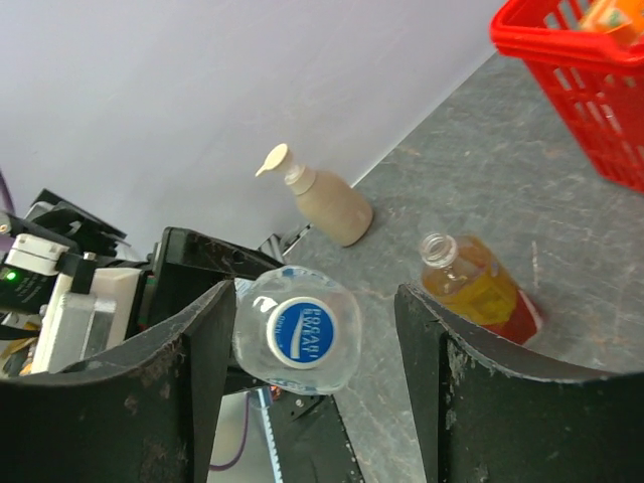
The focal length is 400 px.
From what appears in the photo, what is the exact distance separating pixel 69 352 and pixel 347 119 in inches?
26.79

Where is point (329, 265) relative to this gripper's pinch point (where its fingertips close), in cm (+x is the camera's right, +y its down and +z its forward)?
(1.8, 2.2, 55.1)

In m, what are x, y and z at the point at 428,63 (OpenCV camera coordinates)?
(0.207, -0.343, 0.750)

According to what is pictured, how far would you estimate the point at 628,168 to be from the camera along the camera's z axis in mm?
384

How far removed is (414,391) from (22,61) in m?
0.719

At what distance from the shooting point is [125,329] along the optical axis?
0.227 m

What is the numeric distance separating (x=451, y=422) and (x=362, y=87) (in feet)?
2.404

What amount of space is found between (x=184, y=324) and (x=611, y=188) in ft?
1.669

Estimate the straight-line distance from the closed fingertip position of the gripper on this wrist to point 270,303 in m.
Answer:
0.052

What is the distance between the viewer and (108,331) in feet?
0.600

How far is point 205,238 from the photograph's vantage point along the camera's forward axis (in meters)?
0.242

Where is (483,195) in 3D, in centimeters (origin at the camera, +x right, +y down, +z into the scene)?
(23.1, -6.7, 55.6)

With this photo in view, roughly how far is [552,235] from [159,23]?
62.6cm

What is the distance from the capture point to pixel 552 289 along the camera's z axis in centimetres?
43.1

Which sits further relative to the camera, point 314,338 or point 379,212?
point 379,212

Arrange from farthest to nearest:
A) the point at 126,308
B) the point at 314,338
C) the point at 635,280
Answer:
1. the point at 635,280
2. the point at 126,308
3. the point at 314,338

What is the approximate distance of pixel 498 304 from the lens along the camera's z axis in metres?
0.365

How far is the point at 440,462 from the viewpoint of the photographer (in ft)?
0.320

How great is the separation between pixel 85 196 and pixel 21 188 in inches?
3.74

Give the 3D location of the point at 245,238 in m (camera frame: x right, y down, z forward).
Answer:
(-0.164, -0.009, 0.858)

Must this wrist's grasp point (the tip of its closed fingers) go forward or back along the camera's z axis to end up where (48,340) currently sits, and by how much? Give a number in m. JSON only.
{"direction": "forward", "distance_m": 0.024}

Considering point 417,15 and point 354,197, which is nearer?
point 354,197

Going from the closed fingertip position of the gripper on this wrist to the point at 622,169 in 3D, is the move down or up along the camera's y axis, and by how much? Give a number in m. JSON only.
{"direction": "up", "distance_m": 0.093}

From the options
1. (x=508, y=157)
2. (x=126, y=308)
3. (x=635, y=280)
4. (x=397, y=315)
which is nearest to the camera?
(x=397, y=315)

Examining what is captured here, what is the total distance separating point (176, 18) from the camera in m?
0.595

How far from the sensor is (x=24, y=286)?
0.747 ft

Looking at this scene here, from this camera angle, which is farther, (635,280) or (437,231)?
(437,231)
